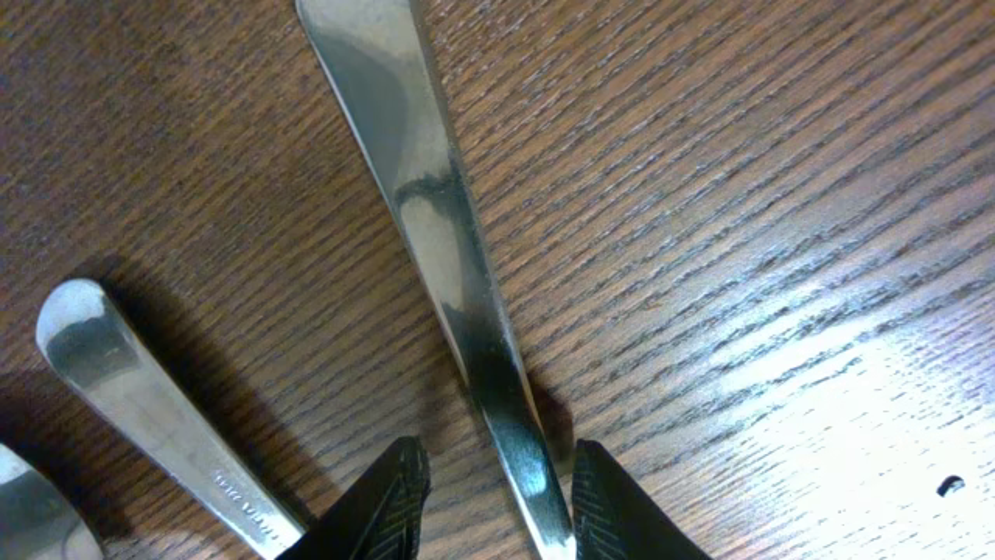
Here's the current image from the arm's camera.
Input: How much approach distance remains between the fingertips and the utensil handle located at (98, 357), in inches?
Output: About 0.3 inches.
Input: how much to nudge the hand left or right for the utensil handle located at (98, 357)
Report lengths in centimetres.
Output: That's 7.4 centimetres left.
